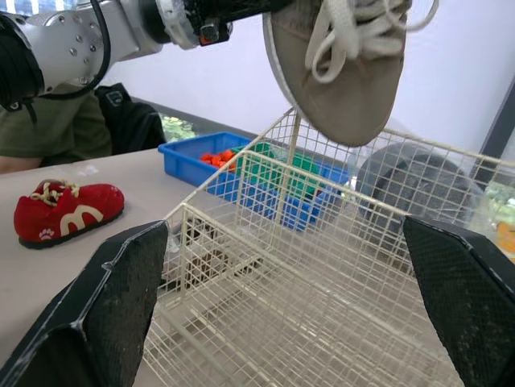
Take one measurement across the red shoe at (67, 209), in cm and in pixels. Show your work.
Actual size ≈ 8.0 cm
Edge pixels: (55, 181), (78, 235)
Size in the image = √((78 − 55)² + (235 − 181)²) = 59 px
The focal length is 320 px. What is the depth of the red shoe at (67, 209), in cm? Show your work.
Distance from the camera = focal length × actual size / size in the image = 320 × 8.0 / 59 = 43.4 cm
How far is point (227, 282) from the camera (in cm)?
38.1
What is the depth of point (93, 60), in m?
0.258
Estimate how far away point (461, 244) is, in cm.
7.3
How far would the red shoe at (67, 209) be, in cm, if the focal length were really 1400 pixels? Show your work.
Distance from the camera = focal length × actual size / size in the image = 1400 × 8.0 / 59 = 189.8 cm
